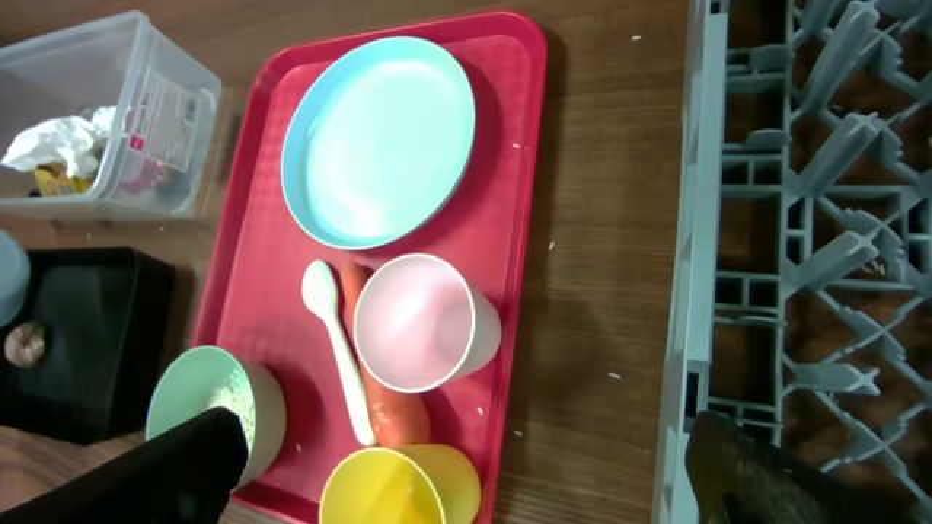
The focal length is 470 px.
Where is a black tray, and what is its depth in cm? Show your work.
Position in the image: (98, 296)
Edges: (63, 439), (97, 250)
Size in pixels = √((97 − 63)² + (439 − 250)²) = 192 px
Real size ≈ 19.2 cm
Distance from the camera = focal length × real size ÷ size in pixels = 470 × 19.2 ÷ 192 = 47.0 cm
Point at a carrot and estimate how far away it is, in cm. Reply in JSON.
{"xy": [399, 419], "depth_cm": 30.5}
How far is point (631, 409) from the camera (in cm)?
28.7
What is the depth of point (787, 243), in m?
0.260
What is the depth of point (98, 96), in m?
0.568
